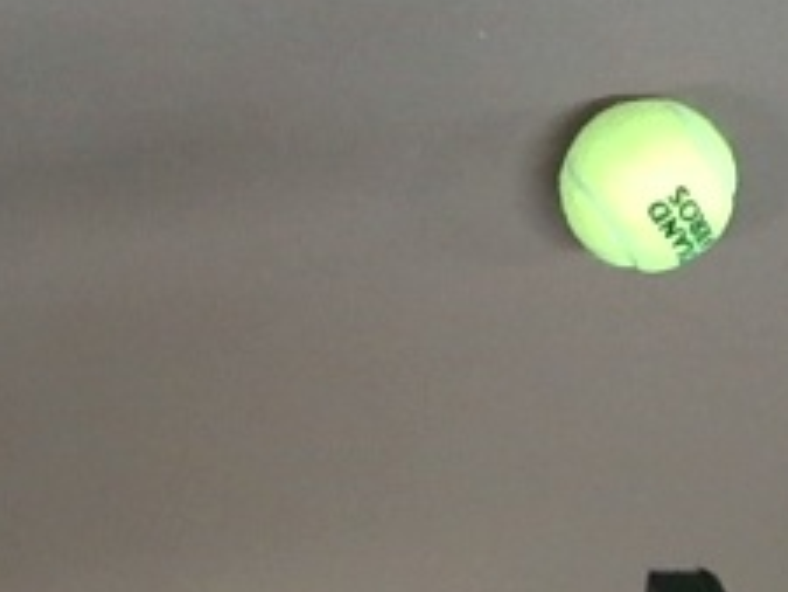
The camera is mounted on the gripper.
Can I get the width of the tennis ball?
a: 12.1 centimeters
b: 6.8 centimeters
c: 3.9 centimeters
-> b
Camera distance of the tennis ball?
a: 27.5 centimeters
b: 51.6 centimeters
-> b
